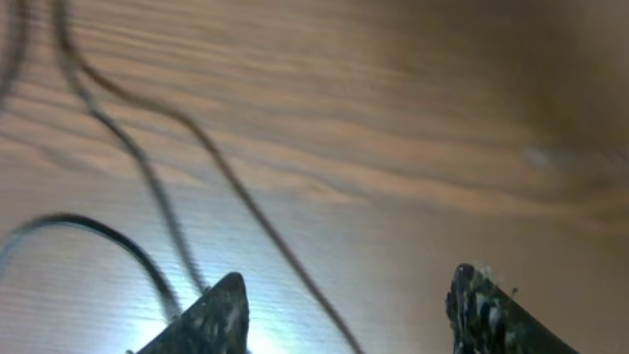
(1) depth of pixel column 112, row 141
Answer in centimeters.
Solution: Around 26.9 cm.
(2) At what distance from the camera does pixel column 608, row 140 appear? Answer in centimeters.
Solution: I'd say 27.3 cm.
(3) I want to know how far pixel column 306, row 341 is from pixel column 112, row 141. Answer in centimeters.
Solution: Best guess: 17.7 cm.
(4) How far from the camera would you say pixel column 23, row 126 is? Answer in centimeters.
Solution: I'd say 26.8 cm.
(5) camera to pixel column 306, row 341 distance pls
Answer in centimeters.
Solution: Roughly 27.8 cm from the viewpoint.
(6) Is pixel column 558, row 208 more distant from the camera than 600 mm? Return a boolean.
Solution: False
